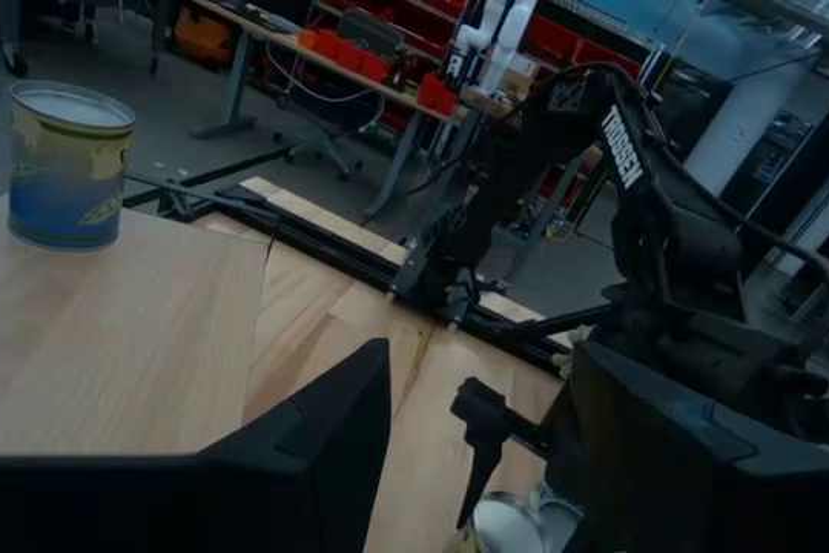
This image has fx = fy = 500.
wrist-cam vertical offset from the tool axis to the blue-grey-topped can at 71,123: up 4.3cm
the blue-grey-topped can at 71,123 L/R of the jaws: left
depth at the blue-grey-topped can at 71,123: 31.1cm
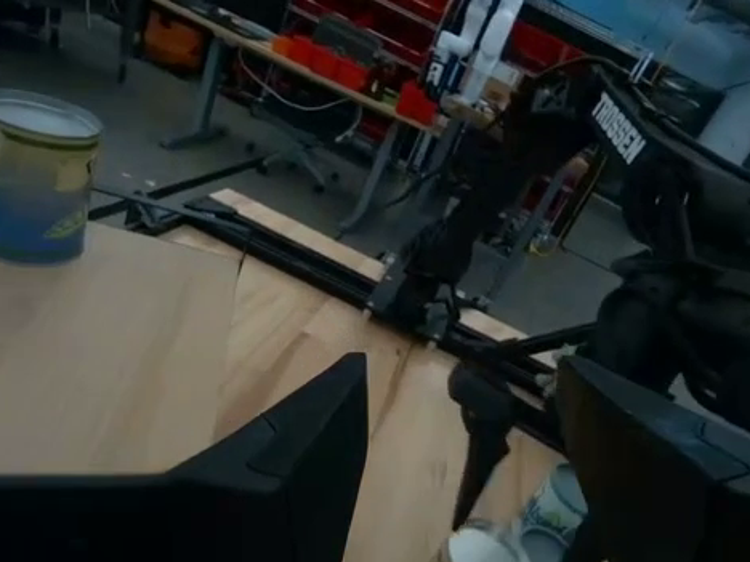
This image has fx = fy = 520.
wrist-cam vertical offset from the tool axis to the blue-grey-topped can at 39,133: up 4.0cm
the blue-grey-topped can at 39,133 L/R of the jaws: left
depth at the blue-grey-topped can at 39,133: 31.3cm
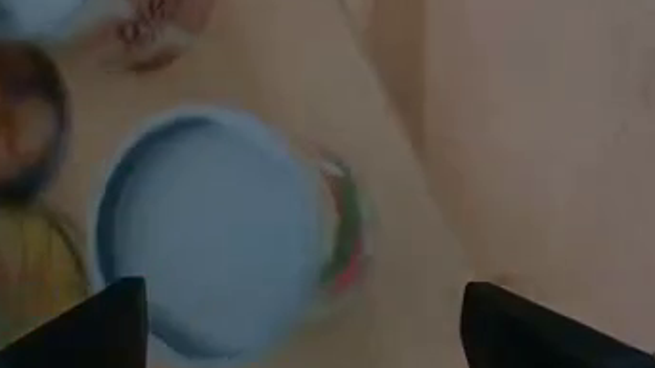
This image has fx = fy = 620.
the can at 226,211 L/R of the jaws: left
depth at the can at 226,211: 15.2cm
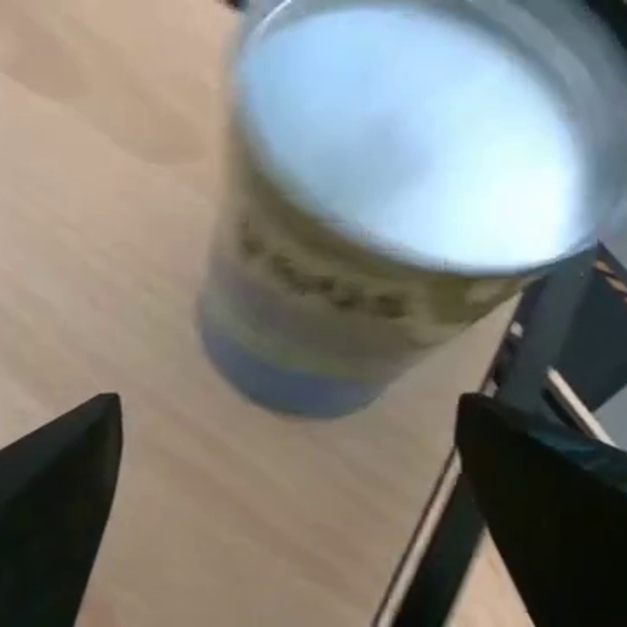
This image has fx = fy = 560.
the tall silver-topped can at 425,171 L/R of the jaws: right
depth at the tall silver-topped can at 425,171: 9.8cm
